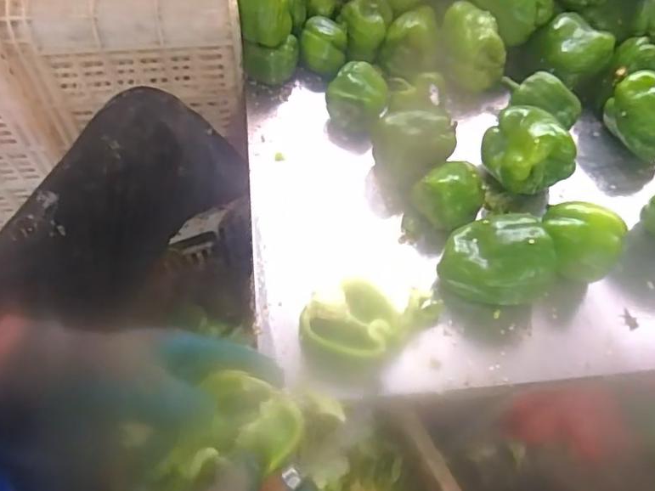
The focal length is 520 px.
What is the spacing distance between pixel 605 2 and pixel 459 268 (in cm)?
47.2

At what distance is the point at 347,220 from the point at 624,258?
1.070ft

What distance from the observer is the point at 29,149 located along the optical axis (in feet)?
2.513

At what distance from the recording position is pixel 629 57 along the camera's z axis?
703mm

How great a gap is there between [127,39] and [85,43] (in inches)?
2.10

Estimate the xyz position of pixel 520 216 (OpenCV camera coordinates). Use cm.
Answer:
(20.1, -3.1, 55.2)

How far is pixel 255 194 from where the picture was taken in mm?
629

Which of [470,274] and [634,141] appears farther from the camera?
[634,141]

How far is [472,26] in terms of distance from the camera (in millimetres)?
701

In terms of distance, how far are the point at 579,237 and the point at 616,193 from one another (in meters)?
0.173

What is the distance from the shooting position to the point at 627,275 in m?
0.607

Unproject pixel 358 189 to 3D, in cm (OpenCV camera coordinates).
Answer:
(3.8, -7.0, 65.4)

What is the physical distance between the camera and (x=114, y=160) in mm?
527

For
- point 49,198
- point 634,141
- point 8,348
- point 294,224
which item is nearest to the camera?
point 8,348

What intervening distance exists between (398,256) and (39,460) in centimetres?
39.5

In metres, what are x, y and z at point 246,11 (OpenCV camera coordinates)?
(-0.103, -0.298, 0.658)

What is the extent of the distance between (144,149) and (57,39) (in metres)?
0.226

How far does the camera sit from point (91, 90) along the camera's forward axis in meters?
0.711

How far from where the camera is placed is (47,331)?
39.8 cm

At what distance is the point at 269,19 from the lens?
658 millimetres

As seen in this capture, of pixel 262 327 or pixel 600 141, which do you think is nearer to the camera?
pixel 262 327

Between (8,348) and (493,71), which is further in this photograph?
(493,71)

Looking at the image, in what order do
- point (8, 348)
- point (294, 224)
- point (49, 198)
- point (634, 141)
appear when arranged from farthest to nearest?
point (634, 141), point (294, 224), point (49, 198), point (8, 348)
